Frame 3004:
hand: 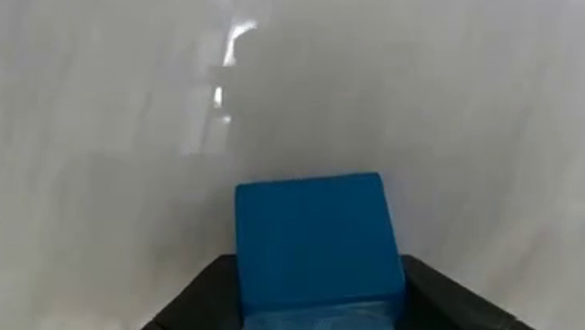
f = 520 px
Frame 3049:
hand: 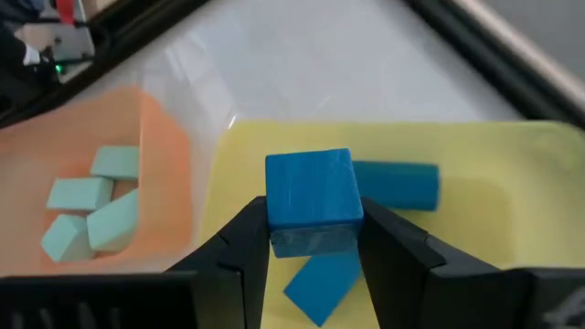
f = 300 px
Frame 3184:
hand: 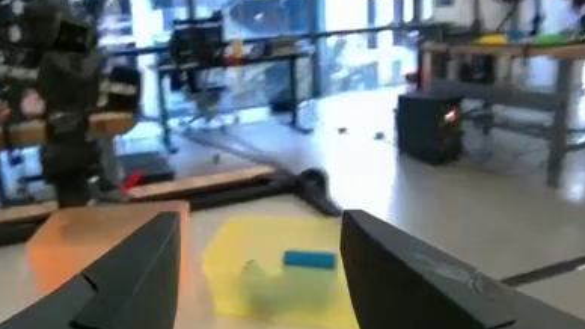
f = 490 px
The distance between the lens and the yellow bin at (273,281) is 499 mm.
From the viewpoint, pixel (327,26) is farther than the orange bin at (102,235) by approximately 4432 mm.
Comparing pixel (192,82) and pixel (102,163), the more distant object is pixel (192,82).
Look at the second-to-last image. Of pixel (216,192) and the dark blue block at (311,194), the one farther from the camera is pixel (216,192).
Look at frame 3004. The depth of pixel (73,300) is 113 mm.
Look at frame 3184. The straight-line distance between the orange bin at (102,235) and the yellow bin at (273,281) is 295 mm.
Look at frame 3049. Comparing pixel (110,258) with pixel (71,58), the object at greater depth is pixel (71,58).
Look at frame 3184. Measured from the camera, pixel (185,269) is 624 mm away.
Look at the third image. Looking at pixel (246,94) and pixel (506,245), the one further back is pixel (246,94).
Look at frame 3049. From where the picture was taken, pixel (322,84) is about 258 mm away.
